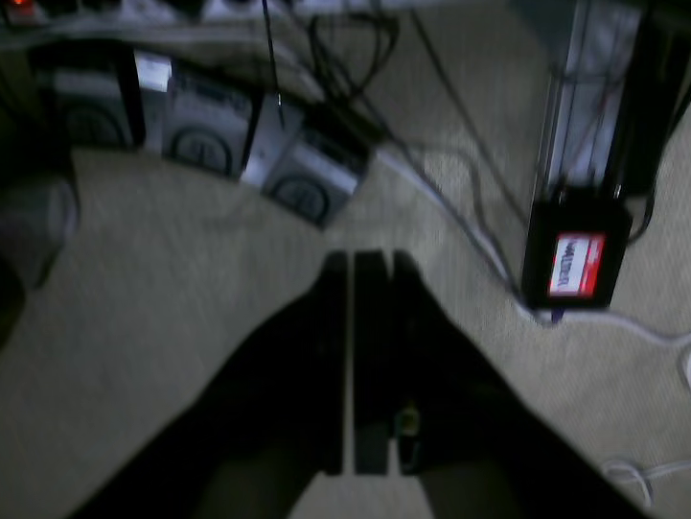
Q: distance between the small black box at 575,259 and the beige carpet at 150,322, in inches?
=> The straight-line distance between the small black box at 575,259 and the beige carpet at 150,322 is 21.1 in.
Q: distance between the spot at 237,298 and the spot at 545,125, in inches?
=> The straight-line distance between the spot at 237,298 and the spot at 545,125 is 16.2 in.
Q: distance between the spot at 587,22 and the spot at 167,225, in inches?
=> The straight-line distance between the spot at 587,22 and the spot at 167,225 is 18.8 in.
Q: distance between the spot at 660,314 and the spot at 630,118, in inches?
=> The straight-line distance between the spot at 660,314 and the spot at 630,118 is 12.3 in.
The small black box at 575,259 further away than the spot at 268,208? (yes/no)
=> no
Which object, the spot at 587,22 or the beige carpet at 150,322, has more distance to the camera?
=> Depth comparison of the spot at 587,22 and the beige carpet at 150,322: the farther is the beige carpet at 150,322.
